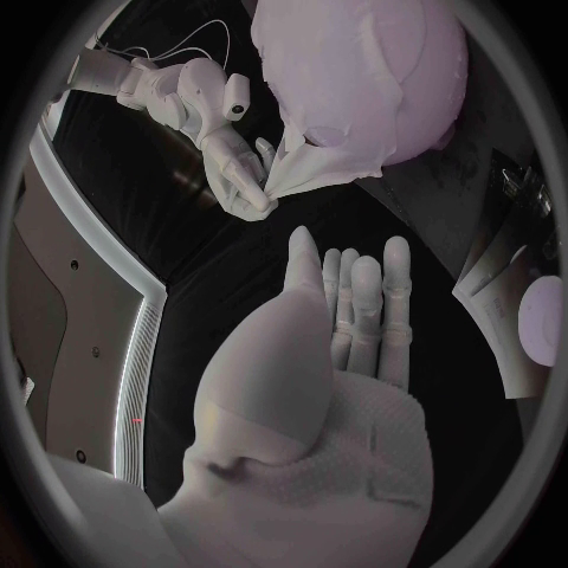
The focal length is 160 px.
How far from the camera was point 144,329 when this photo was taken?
973mm

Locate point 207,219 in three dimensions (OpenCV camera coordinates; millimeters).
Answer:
(-608, -408, 1110)

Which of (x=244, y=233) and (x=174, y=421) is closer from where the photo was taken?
(x=174, y=421)

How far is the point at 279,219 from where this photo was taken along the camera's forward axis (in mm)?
864

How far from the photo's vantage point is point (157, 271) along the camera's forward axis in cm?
122.6

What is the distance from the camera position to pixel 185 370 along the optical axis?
2.411ft

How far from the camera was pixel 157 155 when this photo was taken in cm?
70.0

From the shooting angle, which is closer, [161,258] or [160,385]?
[160,385]

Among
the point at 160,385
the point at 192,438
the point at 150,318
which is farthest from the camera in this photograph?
the point at 150,318

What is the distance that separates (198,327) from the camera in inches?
32.70

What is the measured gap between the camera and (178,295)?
114.2cm

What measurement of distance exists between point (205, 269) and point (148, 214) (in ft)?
1.94

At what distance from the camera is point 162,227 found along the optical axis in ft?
3.32

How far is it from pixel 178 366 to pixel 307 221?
0.96 meters

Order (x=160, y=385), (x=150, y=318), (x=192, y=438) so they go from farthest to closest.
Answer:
(x=150, y=318) > (x=160, y=385) > (x=192, y=438)

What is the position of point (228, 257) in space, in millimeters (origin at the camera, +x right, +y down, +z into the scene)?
(-362, -143, 963)

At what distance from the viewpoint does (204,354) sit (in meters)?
0.72

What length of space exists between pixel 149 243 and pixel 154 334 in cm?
60.8

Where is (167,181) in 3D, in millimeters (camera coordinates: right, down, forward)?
(-817, -572, 834)

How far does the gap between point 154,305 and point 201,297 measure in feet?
2.13

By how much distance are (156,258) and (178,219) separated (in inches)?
15.89

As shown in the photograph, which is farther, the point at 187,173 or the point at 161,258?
the point at 161,258

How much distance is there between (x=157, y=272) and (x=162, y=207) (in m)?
0.56
